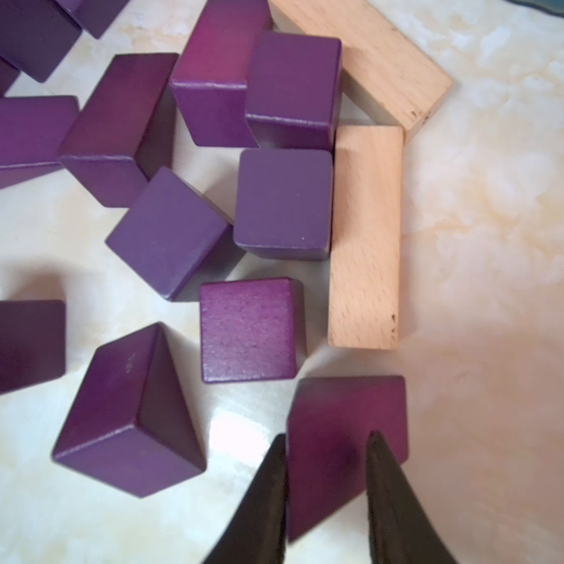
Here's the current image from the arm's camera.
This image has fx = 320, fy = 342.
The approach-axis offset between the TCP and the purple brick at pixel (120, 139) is 5.9cm.
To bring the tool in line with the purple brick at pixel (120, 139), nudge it left.
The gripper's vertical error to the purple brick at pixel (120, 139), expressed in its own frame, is 7.6cm up.
